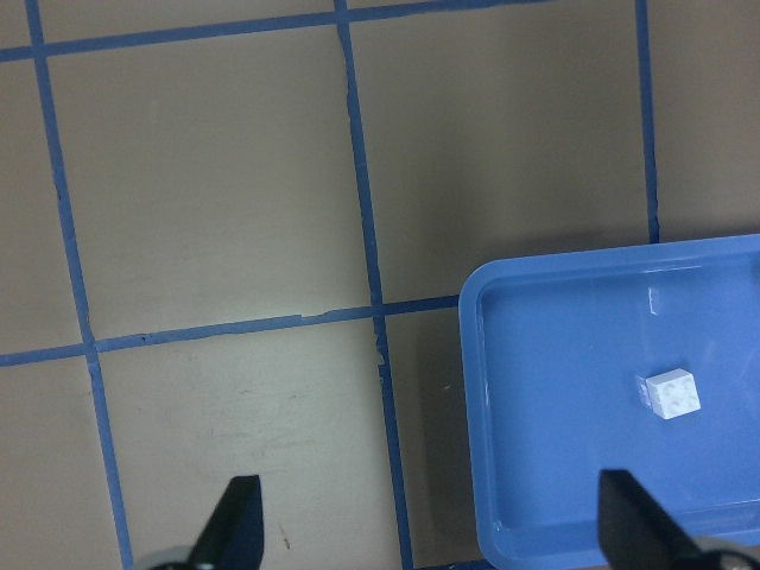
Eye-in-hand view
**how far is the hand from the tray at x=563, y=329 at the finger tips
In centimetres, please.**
34.2 cm

